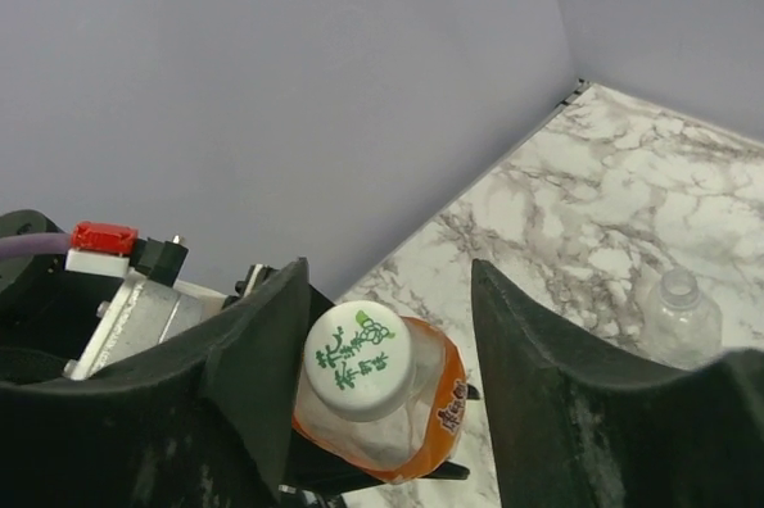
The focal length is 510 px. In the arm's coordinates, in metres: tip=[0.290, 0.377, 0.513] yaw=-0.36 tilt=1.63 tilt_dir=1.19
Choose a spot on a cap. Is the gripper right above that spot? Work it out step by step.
Cap: pixel (360, 368)
Going straight down, the gripper lands at: (444, 342)
Offset right in the image ≈ -0.008 m
Offset up in the image ≈ -0.029 m
Image right, in the arm's axes = (cos(yaw), sin(yaw)) = (cos(-0.36), sin(-0.36)) = (0.936, -0.352)
Image up, in the arm's axes = (-sin(yaw), cos(yaw)) = (0.352, 0.936)
Move = offset right × image right + offset up × image up = -0.008 × (0.936, -0.352) + (-0.029) × (0.352, 0.936) = (-0.018, -0.024) m
Goal = tip + move = (0.290, 0.377) + (-0.018, -0.024) = (0.272, 0.353) m
Distance to move = √((-0.018)² + (-0.024)²) = 0.030 m
Lined up (within 0.02 m)? 0.030 ≥ 0.02, so no
